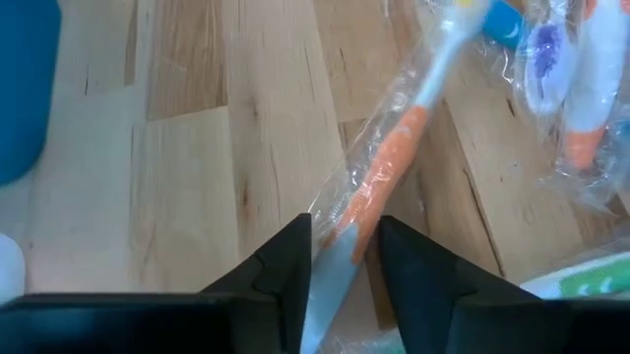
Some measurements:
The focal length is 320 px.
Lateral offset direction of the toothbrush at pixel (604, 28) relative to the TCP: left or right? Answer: The answer is right.
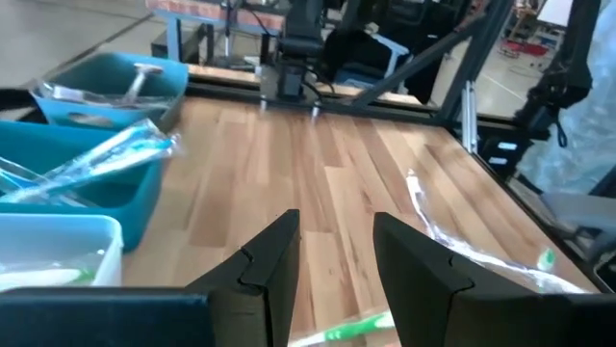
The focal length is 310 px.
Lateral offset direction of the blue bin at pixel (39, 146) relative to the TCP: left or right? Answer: The answer is left.
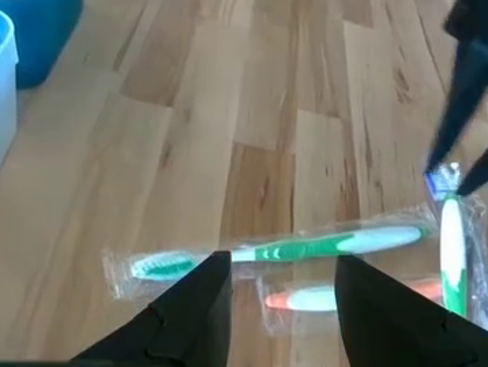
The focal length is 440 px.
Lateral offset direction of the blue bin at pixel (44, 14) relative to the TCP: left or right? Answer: The answer is left.
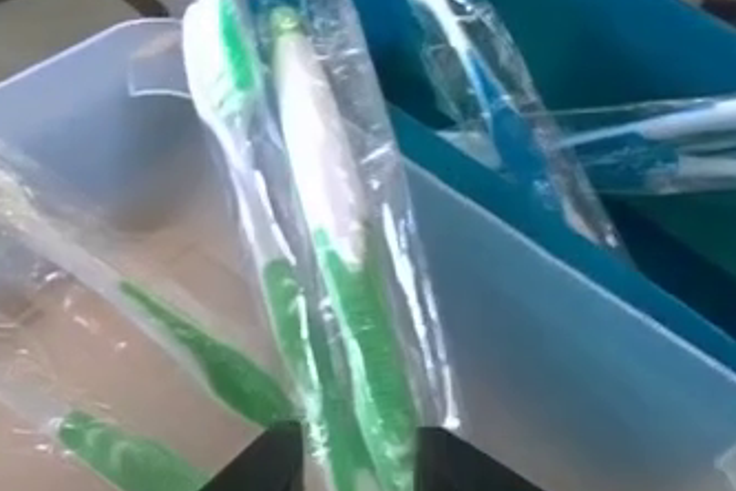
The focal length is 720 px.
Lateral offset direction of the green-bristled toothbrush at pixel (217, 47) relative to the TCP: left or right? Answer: The answer is left.
